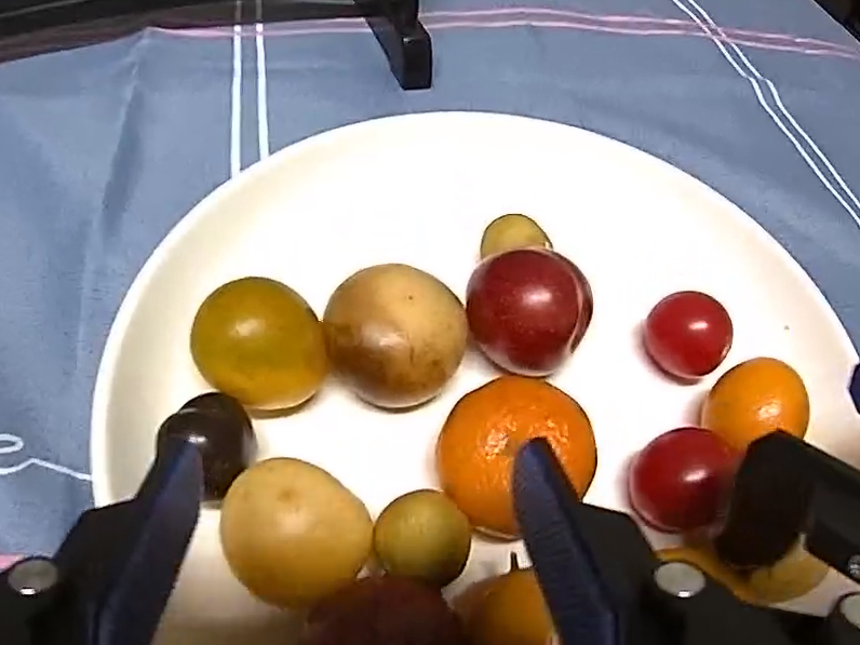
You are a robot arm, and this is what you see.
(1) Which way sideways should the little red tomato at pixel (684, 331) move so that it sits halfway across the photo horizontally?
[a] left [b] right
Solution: [a] left
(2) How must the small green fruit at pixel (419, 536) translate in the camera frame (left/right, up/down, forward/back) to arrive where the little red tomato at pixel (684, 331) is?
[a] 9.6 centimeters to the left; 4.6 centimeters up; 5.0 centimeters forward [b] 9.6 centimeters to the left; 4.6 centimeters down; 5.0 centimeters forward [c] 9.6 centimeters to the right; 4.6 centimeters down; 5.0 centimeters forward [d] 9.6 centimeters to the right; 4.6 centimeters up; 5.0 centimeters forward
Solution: [d] 9.6 centimeters to the right; 4.6 centimeters up; 5.0 centimeters forward
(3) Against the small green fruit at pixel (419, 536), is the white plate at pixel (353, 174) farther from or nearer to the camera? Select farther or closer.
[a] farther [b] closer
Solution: [a] farther
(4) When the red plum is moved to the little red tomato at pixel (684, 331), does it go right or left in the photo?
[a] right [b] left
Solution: [a] right
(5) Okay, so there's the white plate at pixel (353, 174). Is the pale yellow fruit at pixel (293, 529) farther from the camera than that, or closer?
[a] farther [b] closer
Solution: [b] closer
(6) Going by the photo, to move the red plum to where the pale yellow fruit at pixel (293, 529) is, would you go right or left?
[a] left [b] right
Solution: [a] left
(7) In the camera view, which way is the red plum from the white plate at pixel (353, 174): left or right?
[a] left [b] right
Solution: [b] right
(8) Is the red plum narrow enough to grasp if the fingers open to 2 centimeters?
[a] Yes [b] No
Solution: [b] No
